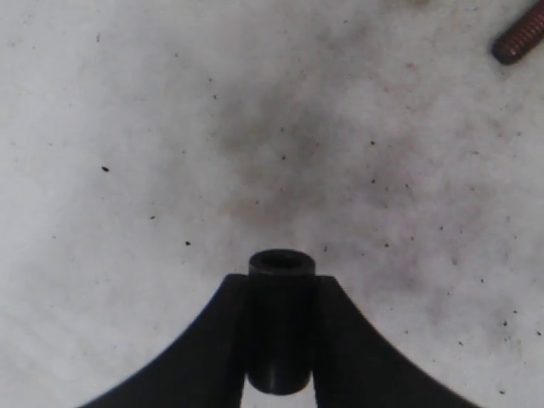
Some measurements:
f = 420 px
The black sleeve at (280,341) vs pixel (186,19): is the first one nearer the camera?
Yes
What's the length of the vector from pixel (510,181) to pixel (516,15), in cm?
Roughly 5.4cm
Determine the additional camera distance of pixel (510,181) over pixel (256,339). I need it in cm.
Roughly 3.9cm
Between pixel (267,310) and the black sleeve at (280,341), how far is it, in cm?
Roughly 0.8cm
